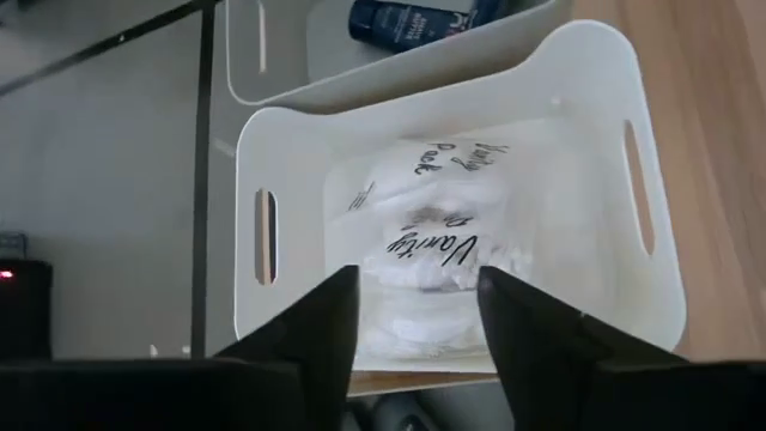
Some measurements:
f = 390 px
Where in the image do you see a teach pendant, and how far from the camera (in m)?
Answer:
I can't find the teach pendant in this picture.
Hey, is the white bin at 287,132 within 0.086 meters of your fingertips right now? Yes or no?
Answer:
No
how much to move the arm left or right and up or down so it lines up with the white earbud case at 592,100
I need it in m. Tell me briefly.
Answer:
I don't see any white earbud case in this image.
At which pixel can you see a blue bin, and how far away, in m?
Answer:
I'd need a view that shows the blue bin, and this one doesn't.
